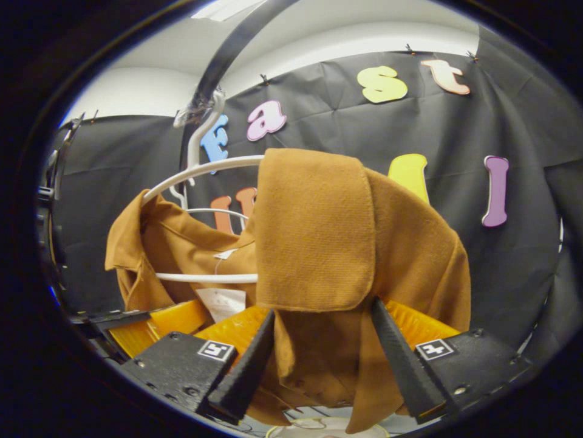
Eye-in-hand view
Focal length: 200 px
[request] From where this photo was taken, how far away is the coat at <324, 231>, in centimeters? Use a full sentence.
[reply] The z-distance from the camera to the coat at <324, 231> is 9.3 cm.
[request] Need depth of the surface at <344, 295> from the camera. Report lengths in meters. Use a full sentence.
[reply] The depth of the surface at <344, 295> is 0.083 m.
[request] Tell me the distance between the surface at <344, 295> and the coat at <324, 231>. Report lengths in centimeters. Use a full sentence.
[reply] Measured point to point, the surface at <344, 295> and the coat at <324, 231> are 3.6 cm apart.
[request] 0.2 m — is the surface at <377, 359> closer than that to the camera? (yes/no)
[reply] yes
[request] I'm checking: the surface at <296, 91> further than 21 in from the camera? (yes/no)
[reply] yes
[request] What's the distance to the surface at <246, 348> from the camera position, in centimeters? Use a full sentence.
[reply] The distance from the camera to the surface at <246, 348> is 7.3 cm.
